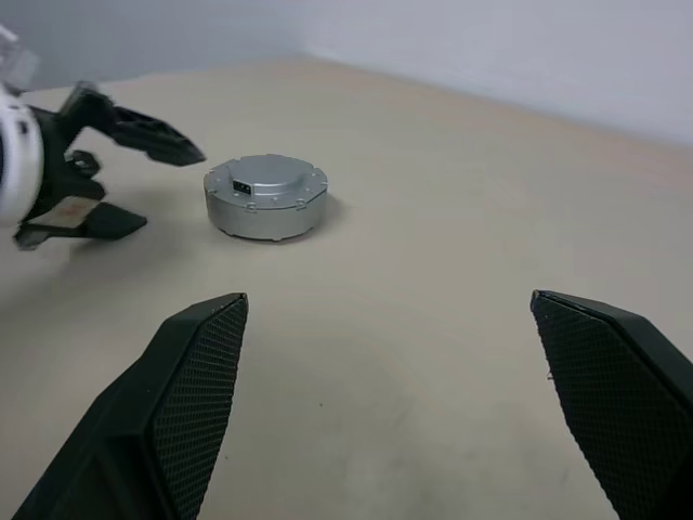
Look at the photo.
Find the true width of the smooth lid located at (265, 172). approx. 0.086 m
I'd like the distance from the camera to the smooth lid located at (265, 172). approx. 0.318 m
